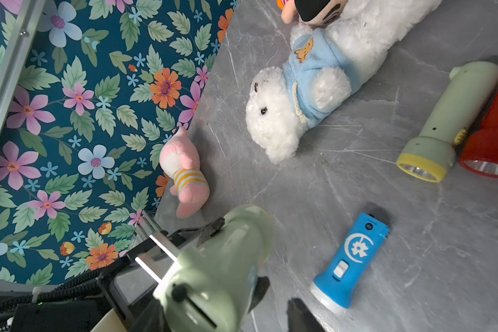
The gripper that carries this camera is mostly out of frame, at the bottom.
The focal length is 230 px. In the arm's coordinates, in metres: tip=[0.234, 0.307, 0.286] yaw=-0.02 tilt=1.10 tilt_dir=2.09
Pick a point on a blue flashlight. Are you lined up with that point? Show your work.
Blue flashlight: pixel (334, 284)
Spot straight below the gripper: (220, 311)
Gap right in the picture ≈ -0.042 m, after correcting for the viewing angle (in raw pixels, the point is right of the landing spot)
Gap up in the picture ≈ 0.013 m
Picture right, in the arm's axes = (cos(yaw), sin(yaw)) = (cos(-0.02), sin(-0.02)) = (1.000, -0.020)
Picture up, in the arm's axes = (-sin(yaw), cos(yaw)) = (0.020, 1.000)
Move = gap right * picture right + gap up * picture up = -0.042 * (1.000, -0.020) + 0.013 * (0.020, 1.000) = (-0.042, 0.014) m
Goal = tip + move = (0.234, 0.307) + (-0.042, 0.014) = (0.192, 0.321) m
Distance to move = sqrt((-0.042)^2 + 0.014^2) = 0.044 m
Lined up (within 0.02 m)? 0.044 >= 0.02, so no
